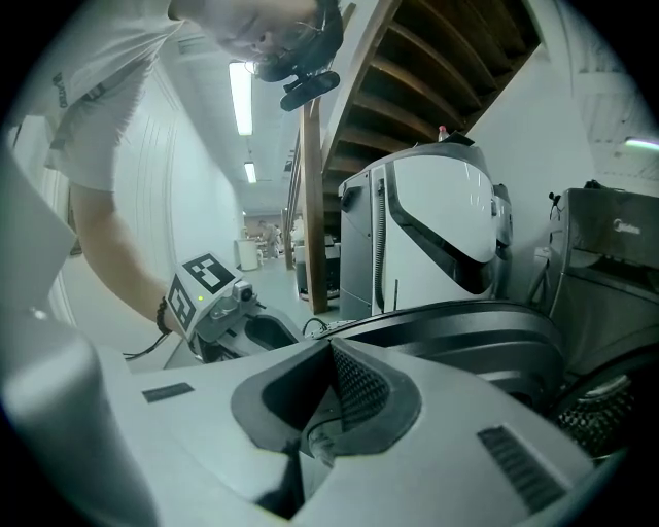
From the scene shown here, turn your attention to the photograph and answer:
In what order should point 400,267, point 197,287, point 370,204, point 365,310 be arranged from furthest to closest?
point 365,310 → point 370,204 → point 400,267 → point 197,287

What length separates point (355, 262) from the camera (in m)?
0.714

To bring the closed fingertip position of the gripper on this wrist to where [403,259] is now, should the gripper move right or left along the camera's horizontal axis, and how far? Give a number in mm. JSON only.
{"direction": "right", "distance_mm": 242}

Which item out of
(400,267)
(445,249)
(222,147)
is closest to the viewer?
(445,249)

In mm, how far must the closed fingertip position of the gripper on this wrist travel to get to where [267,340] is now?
133

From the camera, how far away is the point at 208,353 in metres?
0.139

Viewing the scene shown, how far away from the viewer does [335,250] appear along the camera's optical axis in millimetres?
1628

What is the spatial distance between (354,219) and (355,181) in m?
0.170

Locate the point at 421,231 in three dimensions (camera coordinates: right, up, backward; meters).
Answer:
(0.274, 0.095, -0.433)

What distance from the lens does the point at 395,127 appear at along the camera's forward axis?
3.176 feet

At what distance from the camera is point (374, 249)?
0.584 meters

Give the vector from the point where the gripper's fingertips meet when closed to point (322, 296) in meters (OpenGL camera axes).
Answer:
(-0.076, -0.273, -1.335)

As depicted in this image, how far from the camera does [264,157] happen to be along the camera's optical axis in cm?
273.3

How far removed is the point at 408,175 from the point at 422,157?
0.072m

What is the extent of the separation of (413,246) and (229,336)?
50.1cm

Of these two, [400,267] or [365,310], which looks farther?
[365,310]

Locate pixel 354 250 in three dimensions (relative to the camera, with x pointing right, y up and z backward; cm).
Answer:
(10.5, 5.3, -70.7)

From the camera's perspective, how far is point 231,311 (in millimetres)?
166

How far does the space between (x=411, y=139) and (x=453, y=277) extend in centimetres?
143.8

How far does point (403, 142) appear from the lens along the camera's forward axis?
1.176 m

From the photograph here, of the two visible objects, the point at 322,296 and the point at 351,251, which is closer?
the point at 351,251

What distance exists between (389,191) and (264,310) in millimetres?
521

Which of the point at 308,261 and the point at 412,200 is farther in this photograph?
the point at 308,261

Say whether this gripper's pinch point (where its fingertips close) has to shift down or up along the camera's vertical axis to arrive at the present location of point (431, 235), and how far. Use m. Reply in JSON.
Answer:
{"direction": "up", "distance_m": 0.133}

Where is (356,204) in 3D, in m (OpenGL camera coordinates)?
(0.109, 0.253, -0.653)

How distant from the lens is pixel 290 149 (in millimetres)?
2582

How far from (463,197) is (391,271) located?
1.062ft
